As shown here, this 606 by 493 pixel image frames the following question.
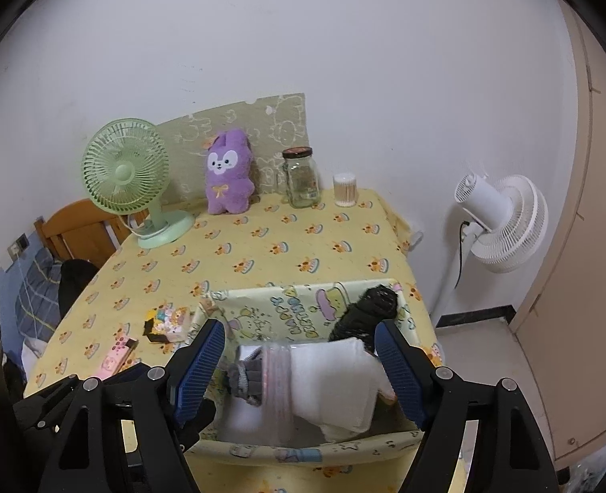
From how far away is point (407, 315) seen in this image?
0.189 meters

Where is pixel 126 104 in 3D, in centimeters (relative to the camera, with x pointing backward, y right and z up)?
(-53.1, -55.1, 45.7)

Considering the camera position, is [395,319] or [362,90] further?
[362,90]

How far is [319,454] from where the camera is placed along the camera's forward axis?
0.107 metres

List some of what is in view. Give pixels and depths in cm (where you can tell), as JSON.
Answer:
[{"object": "fabric box", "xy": [301, 304], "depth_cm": 23.7}, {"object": "black roll", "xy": [365, 308], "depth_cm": 19.6}, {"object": "clear bag", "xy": [279, 379]}]

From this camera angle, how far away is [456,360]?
912 mm

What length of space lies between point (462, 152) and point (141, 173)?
83.6 cm

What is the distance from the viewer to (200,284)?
0.402 meters

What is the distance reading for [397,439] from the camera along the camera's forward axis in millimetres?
108

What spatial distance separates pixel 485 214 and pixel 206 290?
2.134 ft

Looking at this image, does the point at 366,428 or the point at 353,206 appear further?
the point at 353,206

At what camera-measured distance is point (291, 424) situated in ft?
0.547

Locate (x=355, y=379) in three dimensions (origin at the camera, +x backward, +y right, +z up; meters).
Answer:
(-0.148, 0.036, -0.089)

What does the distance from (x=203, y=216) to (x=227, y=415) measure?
549 mm

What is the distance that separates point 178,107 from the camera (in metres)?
0.560

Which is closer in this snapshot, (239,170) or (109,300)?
(109,300)

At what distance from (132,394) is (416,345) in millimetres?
182

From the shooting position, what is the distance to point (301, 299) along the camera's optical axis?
234mm
